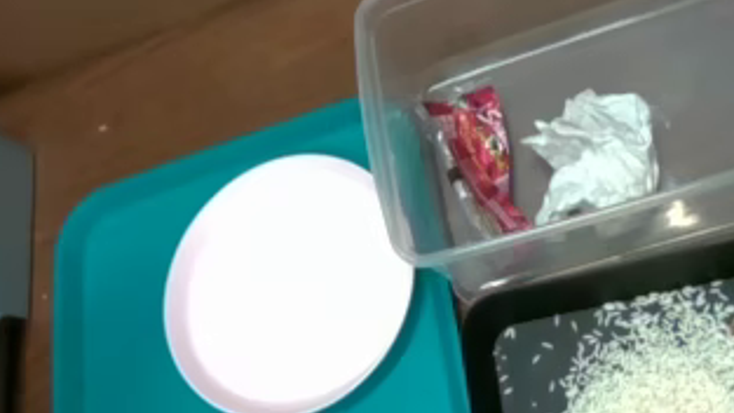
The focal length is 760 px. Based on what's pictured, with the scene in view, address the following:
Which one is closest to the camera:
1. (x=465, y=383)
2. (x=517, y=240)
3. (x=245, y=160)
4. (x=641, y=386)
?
(x=517, y=240)

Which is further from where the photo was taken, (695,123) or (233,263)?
(233,263)

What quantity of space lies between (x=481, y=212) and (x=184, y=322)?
0.750 feet

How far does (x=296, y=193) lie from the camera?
0.566 meters

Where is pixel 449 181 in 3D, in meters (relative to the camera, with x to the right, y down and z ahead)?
(0.056, -0.016, 0.506)

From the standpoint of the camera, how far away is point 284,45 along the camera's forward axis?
63.8 cm

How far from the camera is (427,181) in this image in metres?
0.490

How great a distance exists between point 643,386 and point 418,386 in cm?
14.0

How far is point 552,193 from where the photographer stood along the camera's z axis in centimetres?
44.7

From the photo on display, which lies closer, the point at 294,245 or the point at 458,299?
the point at 458,299

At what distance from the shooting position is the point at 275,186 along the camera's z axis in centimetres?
56.9

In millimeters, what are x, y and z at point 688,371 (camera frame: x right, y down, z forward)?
(185, 95, 414)

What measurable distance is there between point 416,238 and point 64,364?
12.19 inches

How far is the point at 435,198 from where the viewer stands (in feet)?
1.625

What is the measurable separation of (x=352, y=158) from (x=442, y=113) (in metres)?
0.080

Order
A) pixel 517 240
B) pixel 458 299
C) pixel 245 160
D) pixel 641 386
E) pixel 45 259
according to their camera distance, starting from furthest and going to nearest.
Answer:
pixel 45 259 > pixel 245 160 > pixel 458 299 > pixel 641 386 > pixel 517 240

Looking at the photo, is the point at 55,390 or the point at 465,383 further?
the point at 55,390

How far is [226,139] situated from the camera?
24.60 inches

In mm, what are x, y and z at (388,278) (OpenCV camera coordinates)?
(16, 48, 510)

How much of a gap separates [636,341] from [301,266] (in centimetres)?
23.5

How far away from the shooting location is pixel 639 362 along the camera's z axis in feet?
1.401

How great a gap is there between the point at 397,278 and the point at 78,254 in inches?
10.80

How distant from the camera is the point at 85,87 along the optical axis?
2.336 feet
